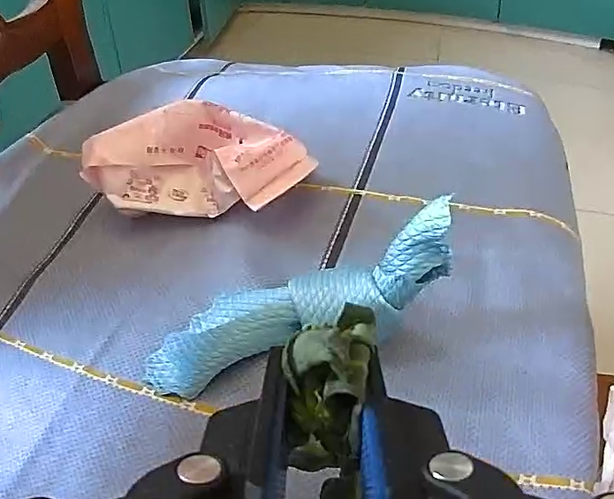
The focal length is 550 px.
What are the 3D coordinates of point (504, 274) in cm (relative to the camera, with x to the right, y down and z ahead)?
(10.0, 1.3, 26.5)

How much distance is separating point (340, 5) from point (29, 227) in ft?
5.038

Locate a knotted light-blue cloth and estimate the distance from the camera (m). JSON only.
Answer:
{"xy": [317, 308], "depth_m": 0.225}

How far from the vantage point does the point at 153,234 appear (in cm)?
30.7

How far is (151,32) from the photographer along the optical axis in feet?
3.918

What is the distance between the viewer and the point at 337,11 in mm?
1648

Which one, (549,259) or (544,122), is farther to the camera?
(544,122)

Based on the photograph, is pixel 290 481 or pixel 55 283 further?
pixel 55 283

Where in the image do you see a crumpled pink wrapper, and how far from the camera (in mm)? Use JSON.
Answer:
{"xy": [193, 167], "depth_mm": 300}

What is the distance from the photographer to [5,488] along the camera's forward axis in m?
0.194

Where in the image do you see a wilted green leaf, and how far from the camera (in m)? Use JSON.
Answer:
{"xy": [335, 449], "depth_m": 0.109}

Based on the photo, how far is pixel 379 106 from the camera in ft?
1.282

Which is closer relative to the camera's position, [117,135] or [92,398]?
[92,398]

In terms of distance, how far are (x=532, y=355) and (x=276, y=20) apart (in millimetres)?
1619

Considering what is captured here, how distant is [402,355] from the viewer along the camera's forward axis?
0.773 ft

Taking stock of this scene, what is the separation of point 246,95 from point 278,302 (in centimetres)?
24.0

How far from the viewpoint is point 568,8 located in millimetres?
1421

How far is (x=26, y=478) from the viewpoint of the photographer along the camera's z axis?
0.198 metres

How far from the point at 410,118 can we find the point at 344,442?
12.09 inches

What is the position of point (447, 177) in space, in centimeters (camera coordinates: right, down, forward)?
(8.6, -4.4, 32.6)
